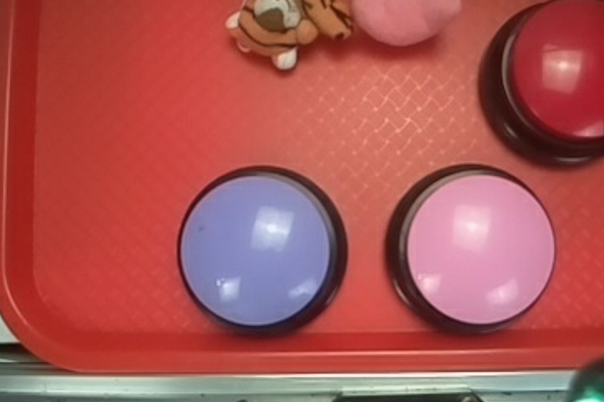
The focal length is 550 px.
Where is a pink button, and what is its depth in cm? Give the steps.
Location: (473, 250)
Edge pixels: (407, 242), (554, 256)
Size in pixels = sqrt((554 - 407)^2 + (256 - 242)^2) = 148 px
Actual size ≈ 7.0 cm
Depth = focal length * actual size / size in pixels = 550 * 7.0 / 148 = 26.0 cm
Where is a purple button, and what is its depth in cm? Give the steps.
Location: (262, 250)
Edge pixels: (178, 250), (345, 250)
Size in pixels = 345 - 178 = 167 px
Actual size ≈ 7.8 cm
Depth = focal length * actual size / size in pixels = 550 * 7.8 / 167 = 25.7 cm
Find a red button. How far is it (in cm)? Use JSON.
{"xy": [574, 75], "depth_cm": 25.7}
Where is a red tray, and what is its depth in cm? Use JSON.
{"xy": [40, 127], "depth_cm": 28.6}
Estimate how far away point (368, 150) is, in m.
0.287
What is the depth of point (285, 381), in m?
0.276
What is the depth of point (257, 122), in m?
0.287
